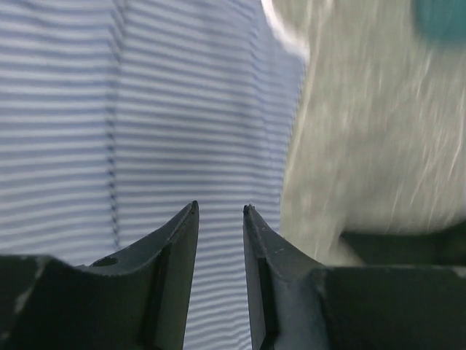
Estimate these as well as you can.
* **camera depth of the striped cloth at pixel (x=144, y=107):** 9.4 inches
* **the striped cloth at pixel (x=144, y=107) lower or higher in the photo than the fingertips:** higher
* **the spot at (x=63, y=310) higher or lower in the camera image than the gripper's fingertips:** lower
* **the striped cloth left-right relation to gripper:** left
